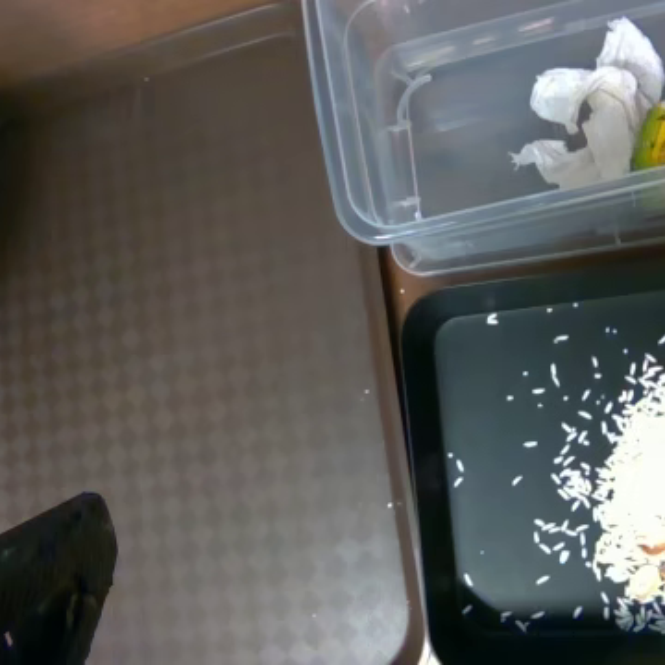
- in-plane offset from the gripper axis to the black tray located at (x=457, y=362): Right: 2.9cm, then down: 8.0cm
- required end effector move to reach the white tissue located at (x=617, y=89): Right: 10.1cm, then up: 5.7cm, then forward: 23.4cm
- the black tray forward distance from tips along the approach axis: 21.6cm
